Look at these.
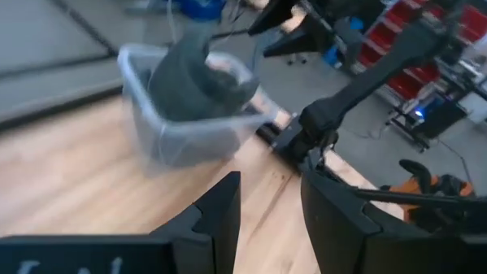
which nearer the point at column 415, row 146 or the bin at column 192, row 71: The bin at column 192, row 71
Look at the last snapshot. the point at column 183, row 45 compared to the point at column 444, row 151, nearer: The point at column 183, row 45
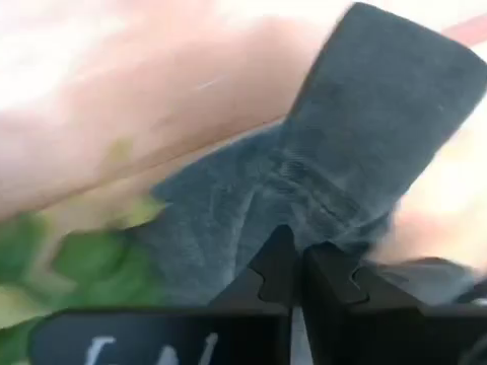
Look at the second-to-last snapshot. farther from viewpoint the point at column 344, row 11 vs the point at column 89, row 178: The point at column 89, row 178
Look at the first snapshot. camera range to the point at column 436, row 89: 328.6 cm
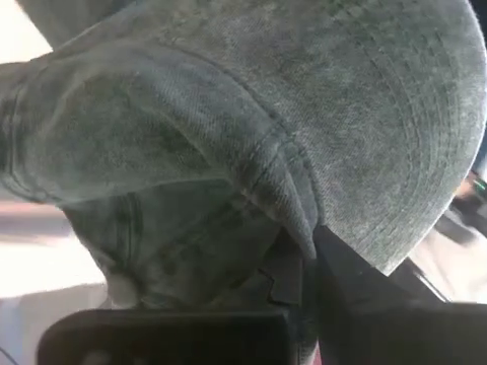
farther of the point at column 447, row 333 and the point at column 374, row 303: The point at column 374, row 303
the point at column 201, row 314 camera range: 3.6 cm
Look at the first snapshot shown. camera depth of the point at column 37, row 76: 158.8 cm
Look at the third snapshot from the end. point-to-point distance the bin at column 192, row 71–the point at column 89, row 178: 23.2 cm
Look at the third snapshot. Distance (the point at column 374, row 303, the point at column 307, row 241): 3.3 cm
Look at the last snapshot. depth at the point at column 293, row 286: 6.6 cm
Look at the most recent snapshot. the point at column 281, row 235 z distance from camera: 9.4 cm
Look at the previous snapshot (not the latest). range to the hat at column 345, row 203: 9.9 cm
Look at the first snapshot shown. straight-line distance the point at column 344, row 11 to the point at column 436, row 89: 380.1 cm
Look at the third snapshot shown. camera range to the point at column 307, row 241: 8.9 cm
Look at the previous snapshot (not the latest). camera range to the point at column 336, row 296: 6.2 cm
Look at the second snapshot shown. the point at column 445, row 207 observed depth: 21.4 cm
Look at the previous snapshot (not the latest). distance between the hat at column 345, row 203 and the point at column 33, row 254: 14.8 cm
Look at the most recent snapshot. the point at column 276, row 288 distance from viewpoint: 6.4 cm
